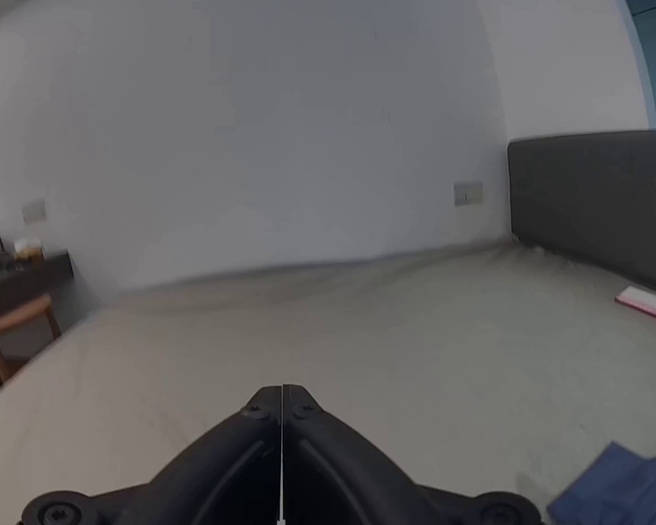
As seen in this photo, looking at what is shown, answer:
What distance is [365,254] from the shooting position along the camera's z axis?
1443mm

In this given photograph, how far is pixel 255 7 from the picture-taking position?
1088 mm

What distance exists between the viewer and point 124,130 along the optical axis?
44.29 inches

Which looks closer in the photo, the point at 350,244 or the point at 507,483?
the point at 507,483

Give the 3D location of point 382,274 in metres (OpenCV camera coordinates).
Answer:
(0.212, 0.046, 1.219)

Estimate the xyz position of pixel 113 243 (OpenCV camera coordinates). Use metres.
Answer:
(-0.998, -0.083, 1.239)

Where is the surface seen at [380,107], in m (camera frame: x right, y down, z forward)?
(0.249, -0.684, 1.293)

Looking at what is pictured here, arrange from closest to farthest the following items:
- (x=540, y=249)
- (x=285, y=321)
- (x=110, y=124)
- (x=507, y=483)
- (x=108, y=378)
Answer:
(x=507, y=483)
(x=108, y=378)
(x=285, y=321)
(x=110, y=124)
(x=540, y=249)

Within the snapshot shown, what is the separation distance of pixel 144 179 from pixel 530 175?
176.9 centimetres

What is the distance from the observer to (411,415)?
0.498 metres

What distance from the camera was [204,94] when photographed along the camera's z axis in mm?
1155

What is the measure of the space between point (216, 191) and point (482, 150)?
1298mm

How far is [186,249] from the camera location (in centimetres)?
130.7

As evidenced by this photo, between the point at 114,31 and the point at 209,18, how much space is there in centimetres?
48.8

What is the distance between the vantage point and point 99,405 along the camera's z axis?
0.512 meters

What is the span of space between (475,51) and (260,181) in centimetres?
129.7

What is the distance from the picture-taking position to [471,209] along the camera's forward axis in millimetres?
1478

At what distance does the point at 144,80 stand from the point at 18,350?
5.579 feet

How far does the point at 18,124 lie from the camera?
972mm

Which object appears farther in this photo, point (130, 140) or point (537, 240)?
point (537, 240)

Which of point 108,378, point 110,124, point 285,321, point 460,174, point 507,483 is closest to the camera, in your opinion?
point 507,483

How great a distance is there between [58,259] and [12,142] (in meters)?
0.734

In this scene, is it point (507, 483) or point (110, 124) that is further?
point (110, 124)
